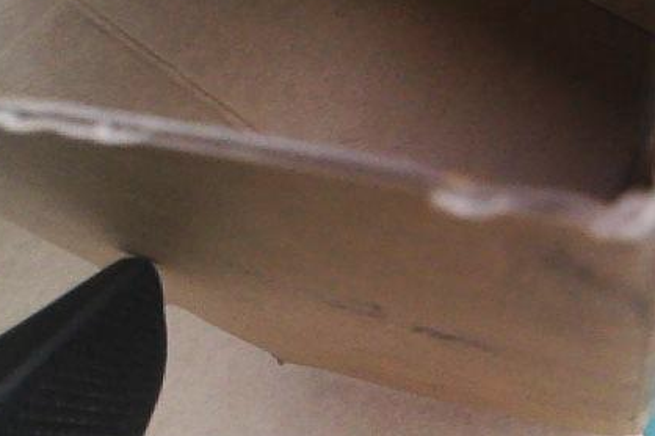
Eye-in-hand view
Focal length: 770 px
Question: how far forward along the approach axis is the box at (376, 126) relative to the finger tips
Answer in metres.
Answer: 0.139 metres

Question: State the lateral offset of the box with respect to the gripper tips. Answer in metres.
Answer: 0.019 metres to the left

